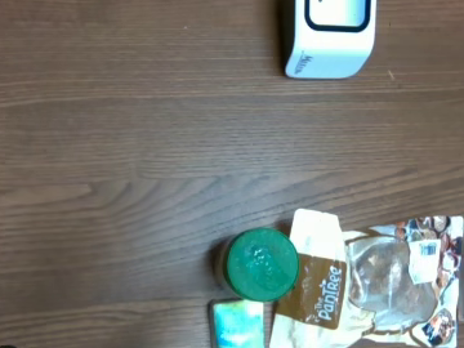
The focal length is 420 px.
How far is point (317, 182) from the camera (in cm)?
48.0
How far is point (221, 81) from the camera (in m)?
0.466
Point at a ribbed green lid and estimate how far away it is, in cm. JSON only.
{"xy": [262, 257], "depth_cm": 36.9}
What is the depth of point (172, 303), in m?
0.432
